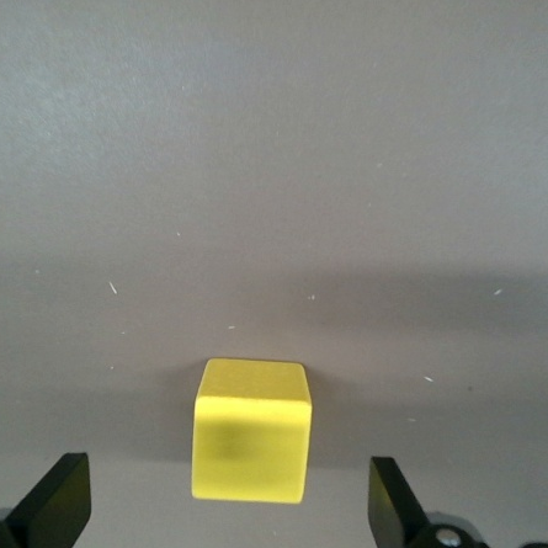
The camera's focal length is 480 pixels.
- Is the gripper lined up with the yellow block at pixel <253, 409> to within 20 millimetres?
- yes
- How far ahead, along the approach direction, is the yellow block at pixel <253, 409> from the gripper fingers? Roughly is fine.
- approx. 4 centimetres
